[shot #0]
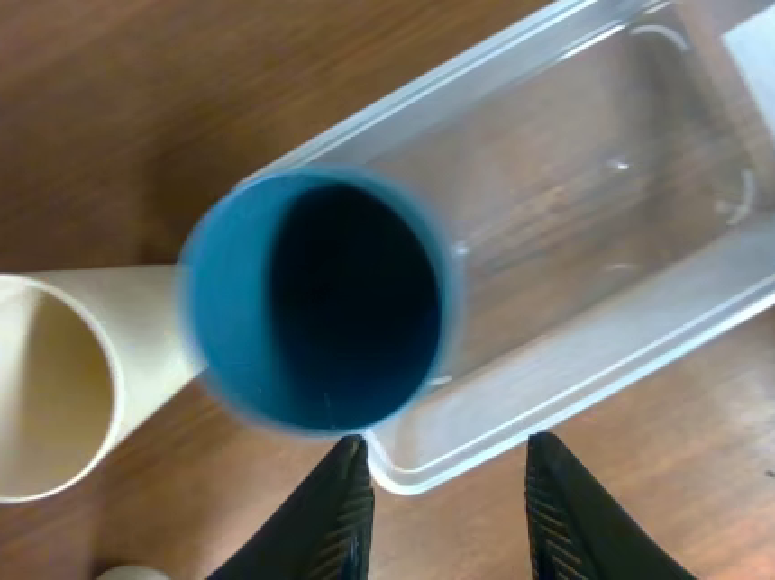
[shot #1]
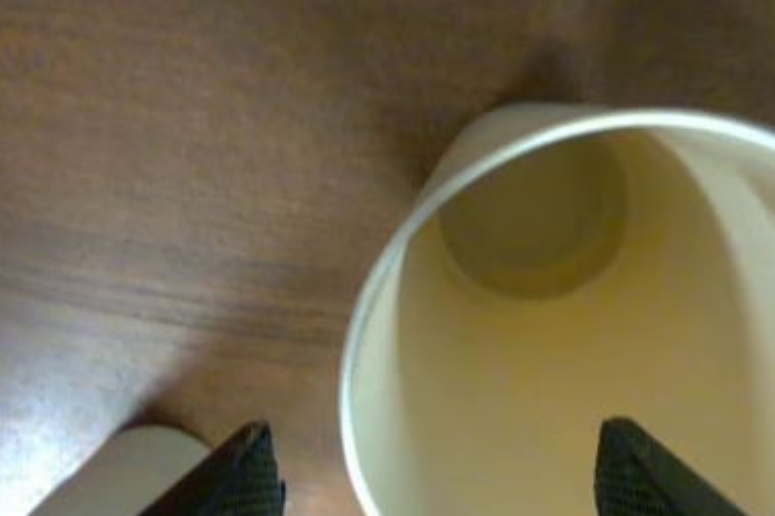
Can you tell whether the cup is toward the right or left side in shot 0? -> left
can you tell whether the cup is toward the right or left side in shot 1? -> right
